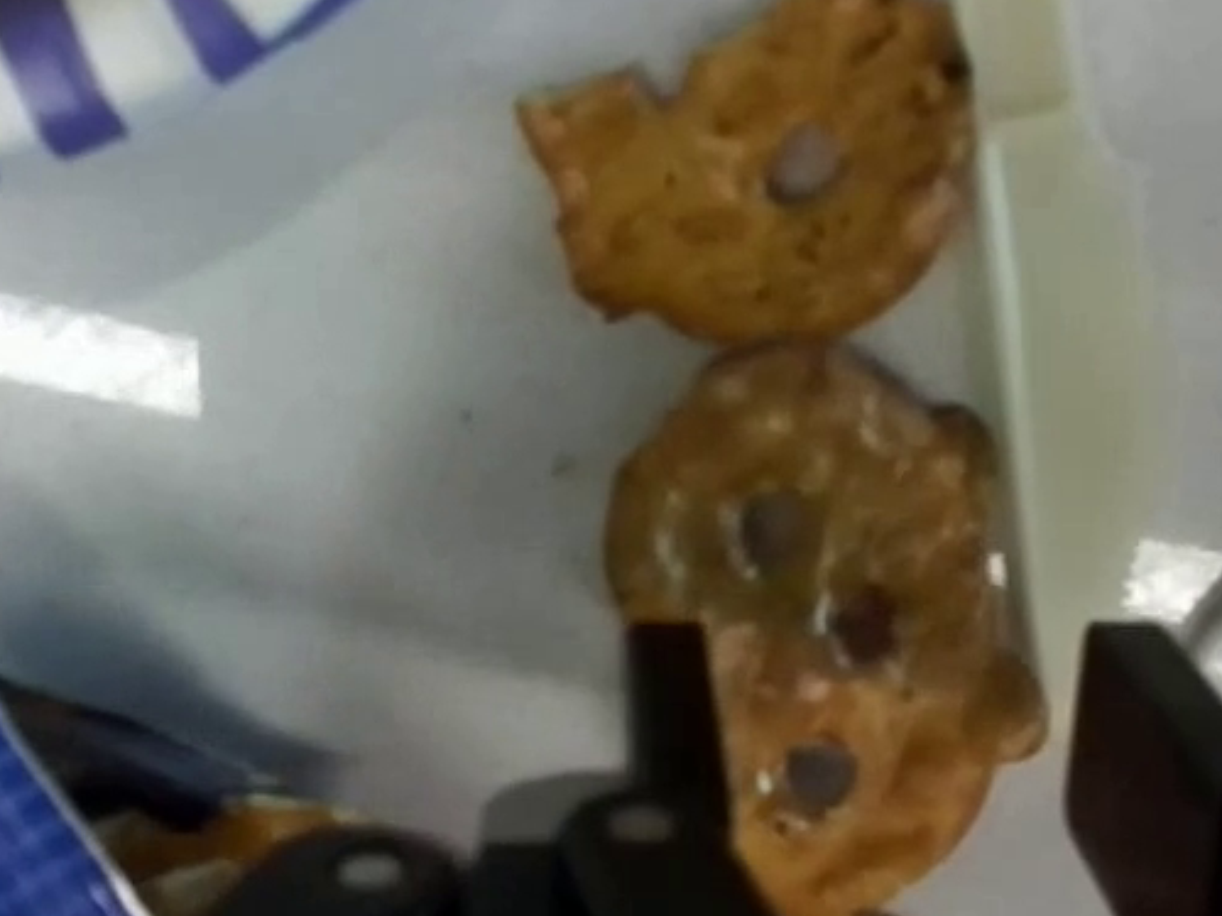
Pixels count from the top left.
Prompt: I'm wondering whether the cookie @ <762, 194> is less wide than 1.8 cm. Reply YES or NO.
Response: NO

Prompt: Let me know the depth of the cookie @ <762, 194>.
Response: Roughly 17.0 cm

